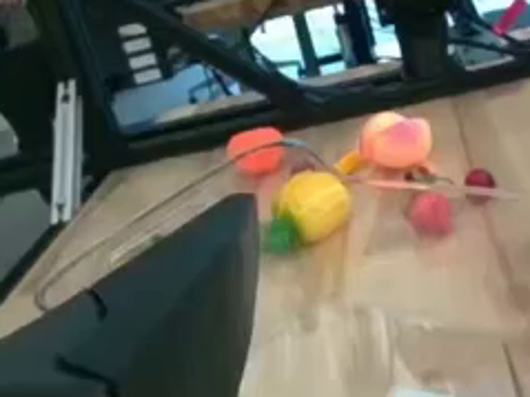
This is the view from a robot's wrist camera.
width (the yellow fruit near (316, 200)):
2 inches
